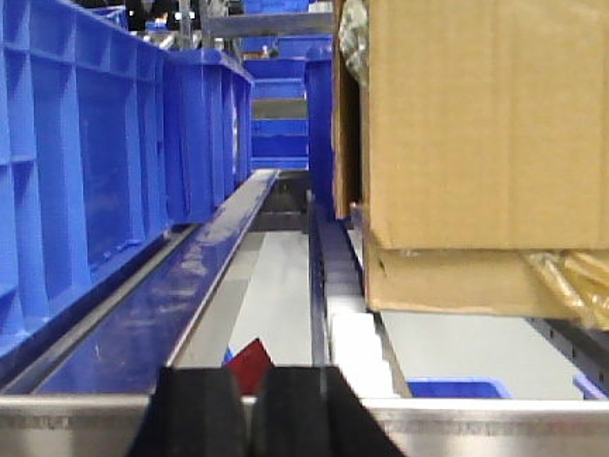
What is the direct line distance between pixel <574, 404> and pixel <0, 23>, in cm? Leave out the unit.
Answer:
25.4
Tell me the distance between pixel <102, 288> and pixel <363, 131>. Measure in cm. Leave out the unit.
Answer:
18.3
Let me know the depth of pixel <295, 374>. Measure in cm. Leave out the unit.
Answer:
11.2
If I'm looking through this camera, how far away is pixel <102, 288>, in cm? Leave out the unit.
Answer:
41.8
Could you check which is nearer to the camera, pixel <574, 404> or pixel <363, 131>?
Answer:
pixel <574, 404>
